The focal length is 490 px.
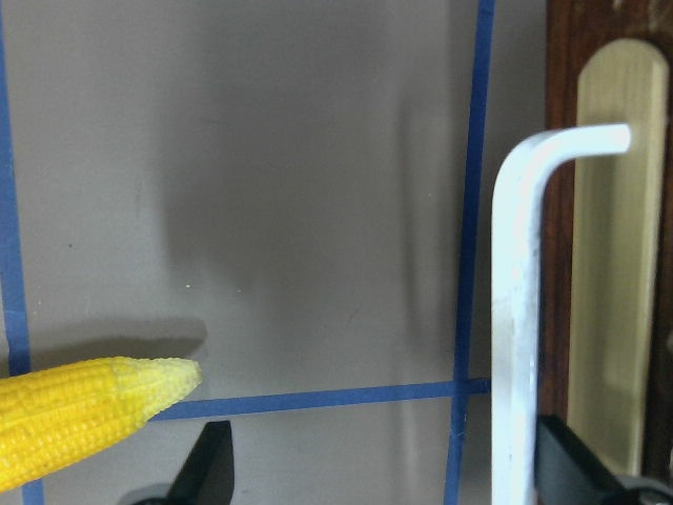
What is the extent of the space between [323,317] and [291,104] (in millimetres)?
117

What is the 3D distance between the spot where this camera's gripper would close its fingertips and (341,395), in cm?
13.2

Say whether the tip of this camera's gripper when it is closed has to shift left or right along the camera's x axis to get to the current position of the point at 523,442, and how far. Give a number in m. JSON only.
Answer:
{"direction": "right", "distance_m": 0.043}

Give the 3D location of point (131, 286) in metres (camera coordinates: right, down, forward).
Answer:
(-0.107, 0.017, 0.252)

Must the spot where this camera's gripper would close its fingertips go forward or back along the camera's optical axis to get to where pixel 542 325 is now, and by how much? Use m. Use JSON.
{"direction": "forward", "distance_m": 0.039}

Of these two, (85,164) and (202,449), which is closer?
(202,449)

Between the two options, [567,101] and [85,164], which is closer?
[567,101]

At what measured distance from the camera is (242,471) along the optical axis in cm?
28.4

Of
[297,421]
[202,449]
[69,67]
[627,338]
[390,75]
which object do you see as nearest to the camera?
[202,449]

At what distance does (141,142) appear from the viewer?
0.790 feet

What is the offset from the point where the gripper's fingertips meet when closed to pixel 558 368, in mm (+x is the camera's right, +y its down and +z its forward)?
(75, -12, 35)

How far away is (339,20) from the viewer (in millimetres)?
252

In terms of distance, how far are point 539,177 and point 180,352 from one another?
0.208 m

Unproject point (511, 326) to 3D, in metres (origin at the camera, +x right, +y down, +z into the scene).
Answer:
(0.049, 0.021, 0.140)

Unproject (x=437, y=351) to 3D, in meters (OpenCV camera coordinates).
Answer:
(0.061, 0.060, 0.299)

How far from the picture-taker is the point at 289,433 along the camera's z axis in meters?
0.286

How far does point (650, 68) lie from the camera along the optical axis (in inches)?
5.54

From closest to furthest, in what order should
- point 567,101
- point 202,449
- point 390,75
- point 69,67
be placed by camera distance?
point 202,449 → point 567,101 → point 69,67 → point 390,75

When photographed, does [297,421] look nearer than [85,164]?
No

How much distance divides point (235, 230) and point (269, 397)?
0.097m

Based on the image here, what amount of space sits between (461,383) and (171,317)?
0.586ft

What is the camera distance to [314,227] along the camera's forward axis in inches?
10.54

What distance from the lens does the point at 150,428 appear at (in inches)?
10.53

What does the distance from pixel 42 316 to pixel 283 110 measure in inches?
6.30

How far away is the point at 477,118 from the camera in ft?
0.914

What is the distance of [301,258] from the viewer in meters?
0.269

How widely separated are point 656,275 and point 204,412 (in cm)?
22.8
